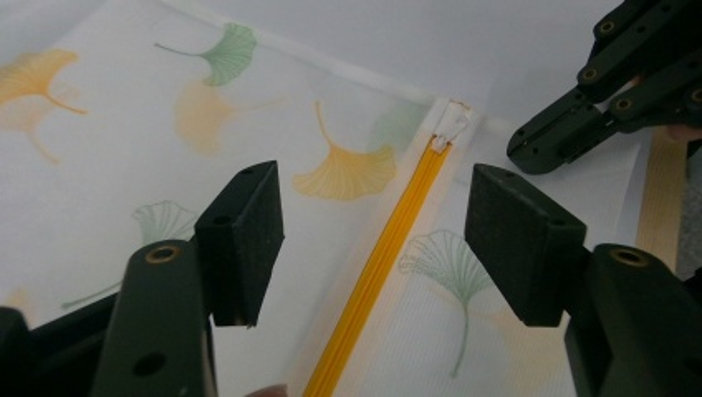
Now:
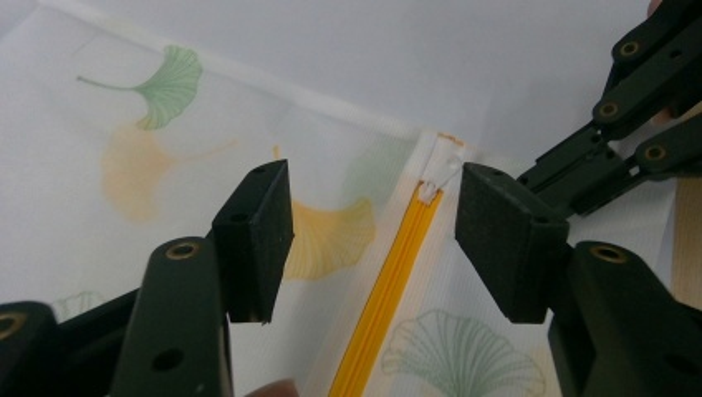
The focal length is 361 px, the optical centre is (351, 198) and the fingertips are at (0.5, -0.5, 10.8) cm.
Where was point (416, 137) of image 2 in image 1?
[431, 103]
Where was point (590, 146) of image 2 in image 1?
[574, 102]
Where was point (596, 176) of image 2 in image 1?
[579, 124]
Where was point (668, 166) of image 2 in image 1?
[634, 114]
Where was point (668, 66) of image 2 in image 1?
[636, 39]
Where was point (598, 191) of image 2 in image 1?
[581, 137]
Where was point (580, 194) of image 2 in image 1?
[566, 140]
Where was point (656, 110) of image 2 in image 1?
[630, 77]
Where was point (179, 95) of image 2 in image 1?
[237, 61]
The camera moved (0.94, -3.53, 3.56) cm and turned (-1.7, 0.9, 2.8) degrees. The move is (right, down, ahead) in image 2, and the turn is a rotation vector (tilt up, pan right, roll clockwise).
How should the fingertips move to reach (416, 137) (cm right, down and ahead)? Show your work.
Same point in image 1: (431, 103)
Lens distortion: small
Without the rotation = (431, 103) rotated by (1.7, -0.9, -2.8) degrees = (421, 88)
Disparity in y = 88 - 137 = -49 px
Pixels from centre = 88 - 198 = -110 px
Depth = (focal length * move down - pixels from centre * move ahead) / disparity = (361 * (-3.53) - (-110) * 3.56) / (-49) = (-1274.33 - (-391.6)) / (-49) = -882.73 / (-49) = 18.0 cm
Right of the camera = (x - centre x) * depth / focal length = (416 - 351) * 18.0 / 361 = 3.2 cm
Down from the camera = (y - centre y) * depth / focal length = (137 - 198) * 18.0 / 361 = -3.0 cm
From the fingertips = (right, down, depth) - fingertips = (3.2, -3.0, 18.0) - (0.5, -0.5, 10.8) = (2.7, -2.5, 7.2) cm
Between the fingers? no
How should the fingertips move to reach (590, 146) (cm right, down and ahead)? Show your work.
Same point in image 1: (574, 102)
Lens distortion: small
Without the rotation = (574, 102) rotated by (1.7, -0.9, -2.8) degrees = (563, 81)
Disparity in y = 81 - 146 = -65 px
Pixels from centre = 81 - 198 = -117 px
Depth = (focal length * move down - pixels from centre * move ahead) / disparity = (361 * (-3.53) - (-117) * 3.56) / (-65) = (-1274.33 - (-416.52)) / (-65) = -857.81 / (-65) = 13.2 cm
Right of the camera = (x - centre x) * depth / focal length = (590 - 351) * 13.2 / 361 = 8.7 cm
Down from the camera = (y - centre y) * depth / focal length = (146 - 198) * 13.2 / 361 = -1.9 cm
From the fingertips = (right, down, depth) - fingertips = (8.7, -1.9, 13.2) - (0.5, -0.5, 10.8) = (8.2, -1.4, 2.4) cm
Between the fingers? no
